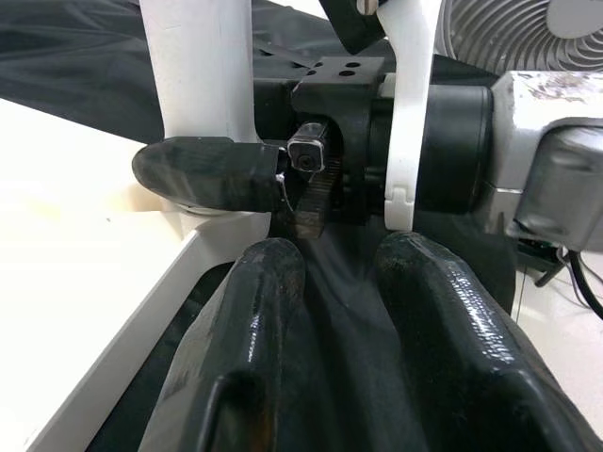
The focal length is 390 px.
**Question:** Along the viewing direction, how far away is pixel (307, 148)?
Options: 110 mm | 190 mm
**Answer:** 110 mm

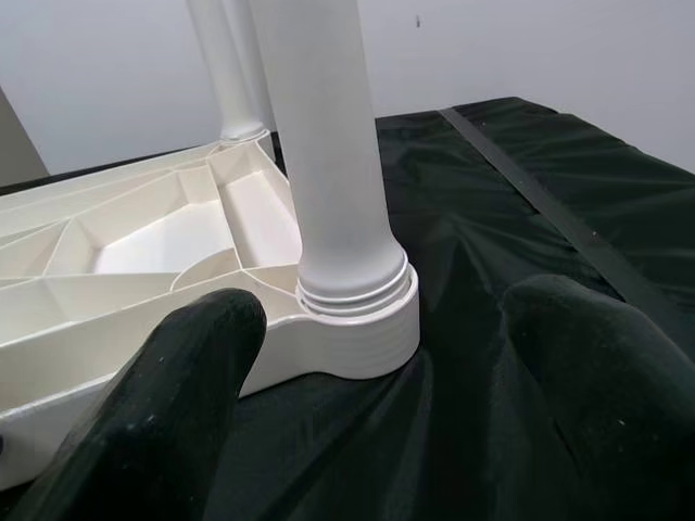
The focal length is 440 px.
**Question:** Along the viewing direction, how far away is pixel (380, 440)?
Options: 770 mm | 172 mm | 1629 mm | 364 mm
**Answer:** 172 mm

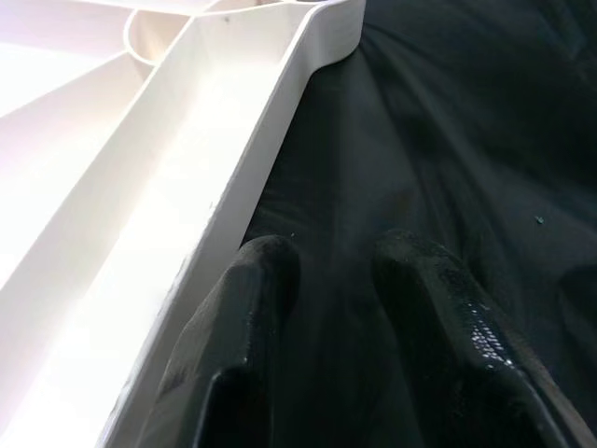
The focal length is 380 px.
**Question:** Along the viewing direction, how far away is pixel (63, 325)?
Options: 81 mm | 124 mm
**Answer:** 124 mm

